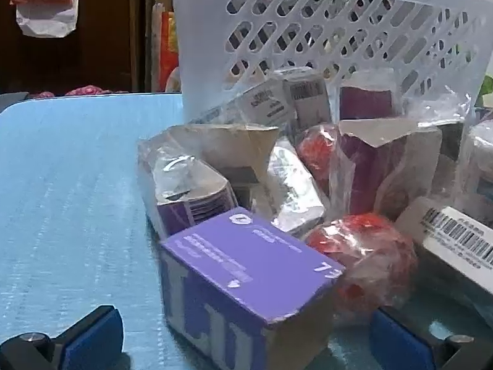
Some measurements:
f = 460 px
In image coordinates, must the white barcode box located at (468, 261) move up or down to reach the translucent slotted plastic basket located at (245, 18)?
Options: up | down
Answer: up
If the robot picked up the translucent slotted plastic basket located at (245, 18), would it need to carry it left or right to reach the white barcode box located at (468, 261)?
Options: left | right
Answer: right
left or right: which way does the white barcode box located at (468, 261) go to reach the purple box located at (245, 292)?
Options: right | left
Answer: left
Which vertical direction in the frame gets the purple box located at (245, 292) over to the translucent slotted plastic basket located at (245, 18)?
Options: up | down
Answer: up
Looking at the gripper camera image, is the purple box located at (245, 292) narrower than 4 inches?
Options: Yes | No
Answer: Yes
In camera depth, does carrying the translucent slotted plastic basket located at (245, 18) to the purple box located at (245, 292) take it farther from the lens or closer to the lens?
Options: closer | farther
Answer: closer
